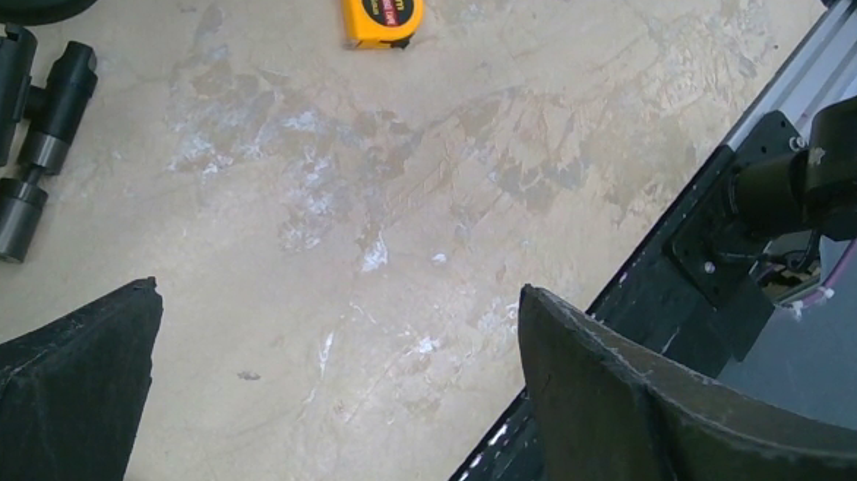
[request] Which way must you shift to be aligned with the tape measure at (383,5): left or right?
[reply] right
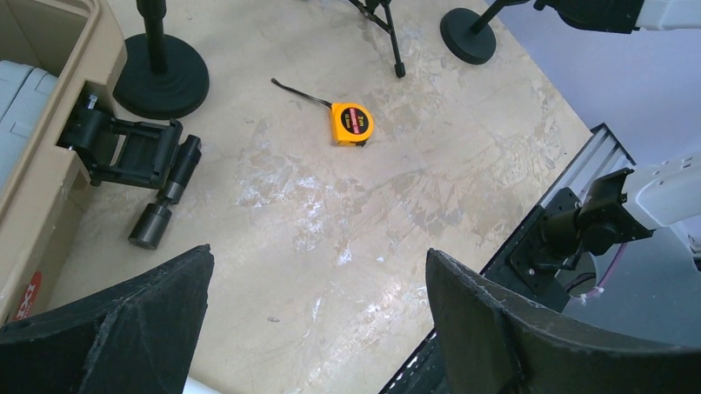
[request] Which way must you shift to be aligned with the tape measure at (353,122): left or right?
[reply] right
